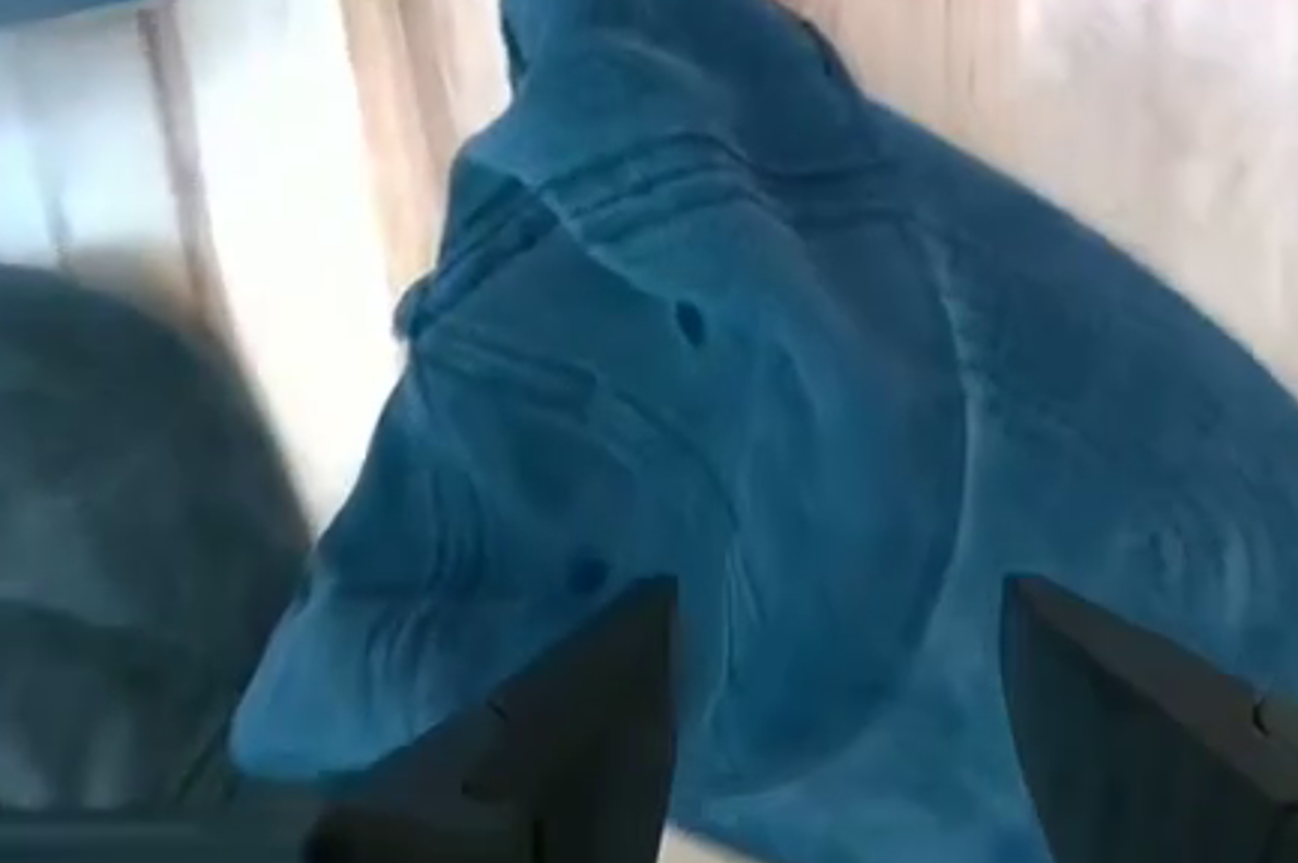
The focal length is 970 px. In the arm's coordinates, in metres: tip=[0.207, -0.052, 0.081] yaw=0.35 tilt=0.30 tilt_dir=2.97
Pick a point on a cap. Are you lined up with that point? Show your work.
Cap: at (840, 418)
Where the gripper would land: (903, 511)
Error right in the picture ≈ -0.010 m
Error up in the picture ≈ 0.015 m
Picture right, in the arm's axes = (cos(yaw), sin(yaw)) = (cos(0.35), sin(0.35)) = (0.939, 0.343)
Picture up, in the arm's axes = (-sin(yaw), cos(yaw)) = (-0.343, 0.939)
Move = error right * picture right + error up * picture up = -0.010 * (0.939, 0.343) + 0.015 * (-0.343, 0.939) = (-0.015, 0.011) m
New position = tip + move = (0.207, -0.052) + (-0.015, 0.011) = (0.192, -0.041) m
Distance to move = sqrt((-0.015)^2 + 0.011^2) = 0.019 m
Lined up (within 0.02 m)? 0.019 < 0.02, so yes
